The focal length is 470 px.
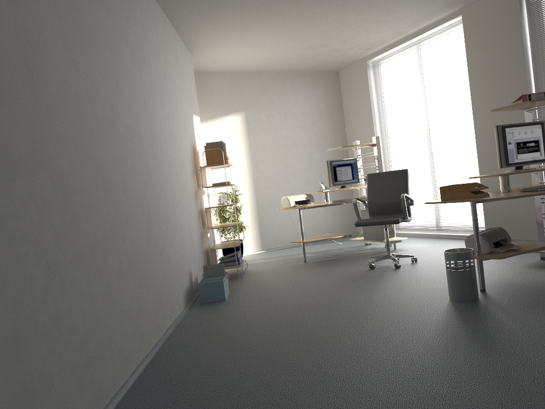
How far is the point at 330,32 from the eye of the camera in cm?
633

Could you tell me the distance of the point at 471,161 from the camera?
21.1 ft

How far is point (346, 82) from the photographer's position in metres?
8.42

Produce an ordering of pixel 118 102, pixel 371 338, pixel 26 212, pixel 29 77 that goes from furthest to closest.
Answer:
pixel 118 102 → pixel 371 338 → pixel 29 77 → pixel 26 212

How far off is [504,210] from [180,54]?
4402 mm

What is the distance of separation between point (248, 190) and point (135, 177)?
4.50m

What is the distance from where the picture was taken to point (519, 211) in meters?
5.68

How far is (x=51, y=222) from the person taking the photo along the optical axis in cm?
202

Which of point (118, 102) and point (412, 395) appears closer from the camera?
point (412, 395)

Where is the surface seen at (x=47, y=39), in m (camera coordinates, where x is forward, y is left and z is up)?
(2.19, 1.05, 0.77)

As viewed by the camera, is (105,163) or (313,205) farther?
(313,205)

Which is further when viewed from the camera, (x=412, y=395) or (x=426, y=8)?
(x=426, y=8)

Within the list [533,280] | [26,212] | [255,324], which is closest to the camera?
[26,212]

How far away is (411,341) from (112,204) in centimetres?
194

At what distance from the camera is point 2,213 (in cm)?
168

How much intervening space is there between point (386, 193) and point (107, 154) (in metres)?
3.52

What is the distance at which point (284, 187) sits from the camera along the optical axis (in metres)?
8.04

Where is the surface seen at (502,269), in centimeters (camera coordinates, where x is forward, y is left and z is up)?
(439, -214, -60)

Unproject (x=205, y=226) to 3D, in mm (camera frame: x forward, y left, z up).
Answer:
(5926, 845, -277)

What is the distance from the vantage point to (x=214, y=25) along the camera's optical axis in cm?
555

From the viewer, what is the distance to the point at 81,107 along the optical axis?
249 cm

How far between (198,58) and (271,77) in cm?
160

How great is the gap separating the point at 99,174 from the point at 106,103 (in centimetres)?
51
